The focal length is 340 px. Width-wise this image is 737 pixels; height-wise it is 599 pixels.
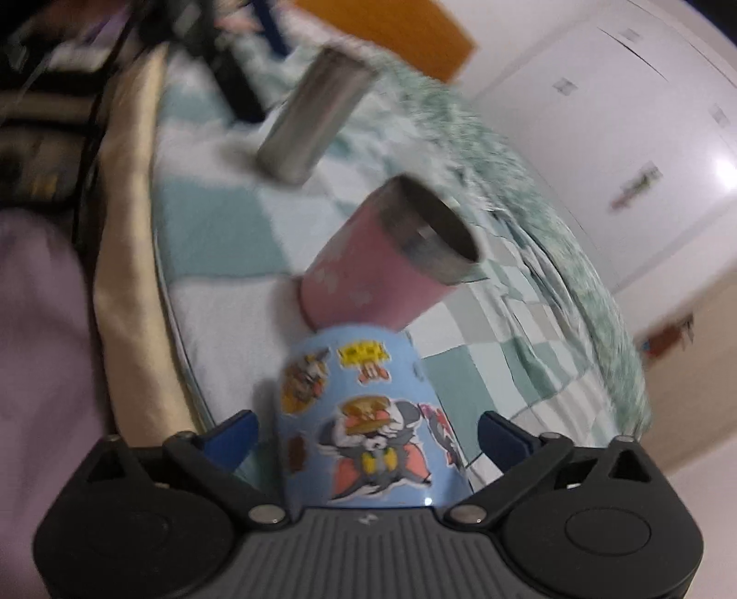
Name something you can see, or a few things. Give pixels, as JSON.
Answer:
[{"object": "blue cup", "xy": [364, 424]}]

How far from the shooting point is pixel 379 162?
0.516 metres

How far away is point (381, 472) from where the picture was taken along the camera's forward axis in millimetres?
89

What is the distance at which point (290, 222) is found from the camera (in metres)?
0.284

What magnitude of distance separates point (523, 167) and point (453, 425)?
1.244 m

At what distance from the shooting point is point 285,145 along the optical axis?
0.935ft

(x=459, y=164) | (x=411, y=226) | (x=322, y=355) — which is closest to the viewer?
(x=322, y=355)

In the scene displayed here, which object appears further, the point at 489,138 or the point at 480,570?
the point at 489,138

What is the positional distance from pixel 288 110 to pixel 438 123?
1054 mm

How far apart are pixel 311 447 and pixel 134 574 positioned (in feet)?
0.235

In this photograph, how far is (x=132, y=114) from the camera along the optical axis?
0.219 metres

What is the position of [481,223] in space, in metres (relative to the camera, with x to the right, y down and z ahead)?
(0.263, -0.257, 0.757)

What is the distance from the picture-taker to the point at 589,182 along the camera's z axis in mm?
1701

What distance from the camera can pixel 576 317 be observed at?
2.705 feet

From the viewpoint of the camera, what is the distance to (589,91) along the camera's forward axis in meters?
1.554

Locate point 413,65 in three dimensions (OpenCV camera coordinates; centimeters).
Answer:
(25.9, -160.0, 159.1)

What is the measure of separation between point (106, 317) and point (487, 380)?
0.369 m

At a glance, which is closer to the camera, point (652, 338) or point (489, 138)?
point (489, 138)
